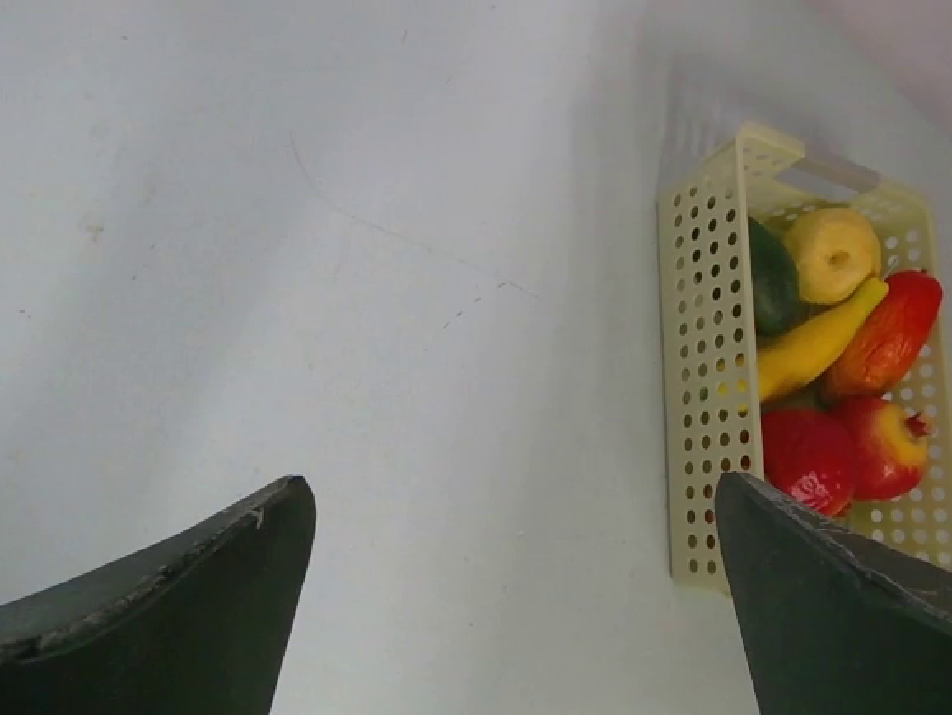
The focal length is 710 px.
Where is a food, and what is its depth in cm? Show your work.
Location: (830, 239)
Edges: (819, 209), (848, 295)
Span in pixels = sqrt((848 - 819)**2 + (295 - 209)**2) = 91 px
Actual span ~ 6.2 cm
Depth = focal length * actual span / span in pixels = 710 * 6.2 / 91 = 48.4 cm
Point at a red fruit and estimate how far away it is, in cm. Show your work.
Location: (890, 435)
Edges: (874, 398), (903, 494)
Span in pixels = sqrt((903 - 874)**2 + (494 - 398)**2) = 100 px
Actual span ~ 6.8 cm
Depth = focal length * actual span / span in pixels = 710 * 6.8 / 100 = 48.3 cm
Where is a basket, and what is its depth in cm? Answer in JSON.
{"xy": [763, 180], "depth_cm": 46.6}
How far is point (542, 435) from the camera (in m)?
0.41
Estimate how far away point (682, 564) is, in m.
0.44
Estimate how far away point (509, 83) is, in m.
0.43
